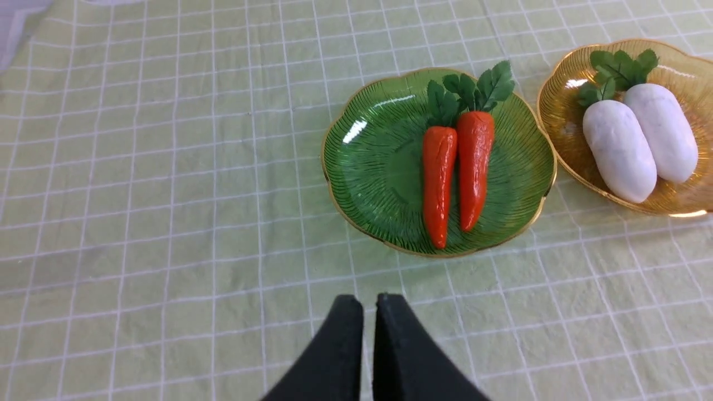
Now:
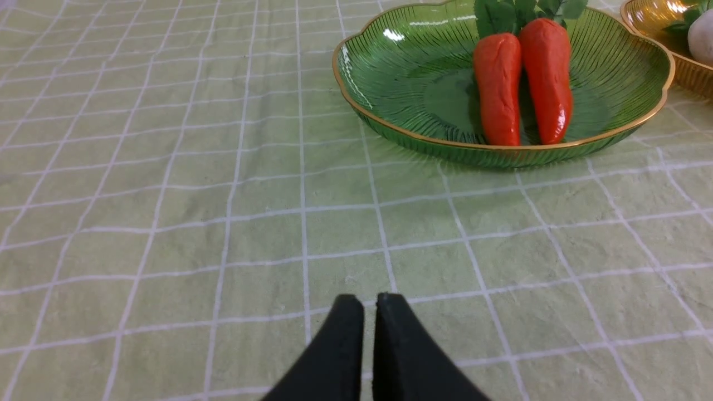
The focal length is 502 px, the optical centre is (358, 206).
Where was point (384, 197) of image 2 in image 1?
[358, 270]
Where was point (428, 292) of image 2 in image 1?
hidden
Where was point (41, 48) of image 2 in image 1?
[74, 94]
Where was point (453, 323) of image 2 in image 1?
hidden
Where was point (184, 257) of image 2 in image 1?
[238, 320]
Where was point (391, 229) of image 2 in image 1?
[363, 297]
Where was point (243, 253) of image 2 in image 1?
[273, 316]
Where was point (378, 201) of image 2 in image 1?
[354, 273]
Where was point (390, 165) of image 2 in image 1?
[362, 240]
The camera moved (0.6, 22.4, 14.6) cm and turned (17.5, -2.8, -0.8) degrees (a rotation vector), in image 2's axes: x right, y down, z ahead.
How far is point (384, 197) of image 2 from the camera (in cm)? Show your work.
In image 1: (358, 270)
Lens distortion: small
Corrected for the turn = (358, 270) rotated by (-17.5, 2.8, 0.8) degrees = (382, 438)
Parallax in y = 438 - 197 = 241 px
Pixels from centre = 438 - 206 = 232 px
Depth = (focal length · move down - pixels from centre · move ahead) / parallax = (502 · 22.4 - 232 · 14.6) / 241 = (11244.8 - 3387.2) / 241 = 7857.6 / 241 = 32.6 cm
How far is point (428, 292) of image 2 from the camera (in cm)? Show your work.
In image 1: hidden, so can't triangulate
Depth ≈ 27.0 cm
